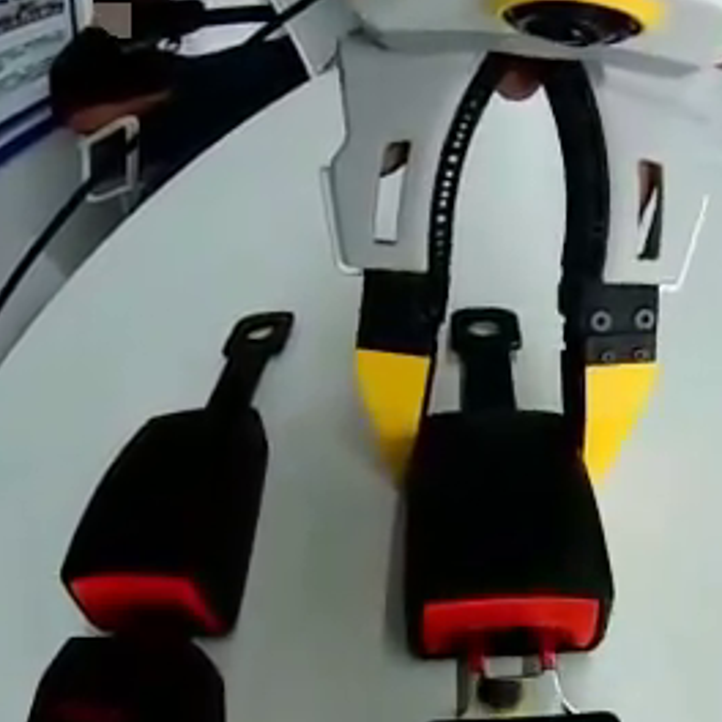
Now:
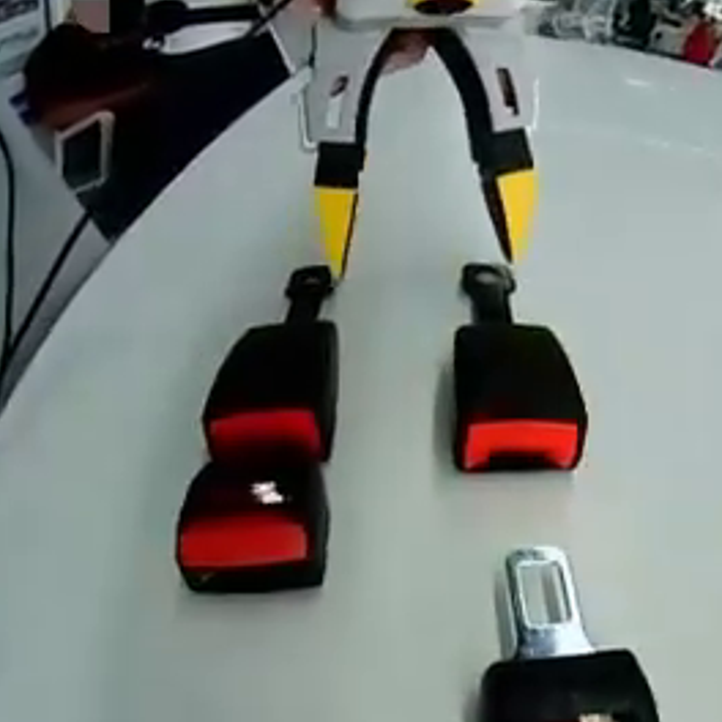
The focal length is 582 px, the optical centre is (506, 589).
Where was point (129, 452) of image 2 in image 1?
[22, 582]
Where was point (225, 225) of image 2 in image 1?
[188, 254]
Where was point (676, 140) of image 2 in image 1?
out of view
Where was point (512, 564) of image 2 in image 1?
out of view
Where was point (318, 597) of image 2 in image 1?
out of view
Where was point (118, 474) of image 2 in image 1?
[8, 612]
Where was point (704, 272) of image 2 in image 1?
out of view
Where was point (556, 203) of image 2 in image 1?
hidden
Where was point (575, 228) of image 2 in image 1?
hidden
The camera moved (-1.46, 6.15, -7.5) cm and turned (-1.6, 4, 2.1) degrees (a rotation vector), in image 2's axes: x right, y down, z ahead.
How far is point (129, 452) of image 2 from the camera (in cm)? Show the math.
Same point in image 1: (22, 582)
Lens distortion: too large to triangulate
Depth ~ 21.7 cm
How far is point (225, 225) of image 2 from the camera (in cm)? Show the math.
Same point in image 1: (188, 254)
Lens distortion: too large to triangulate
Depth ~ 32.5 cm
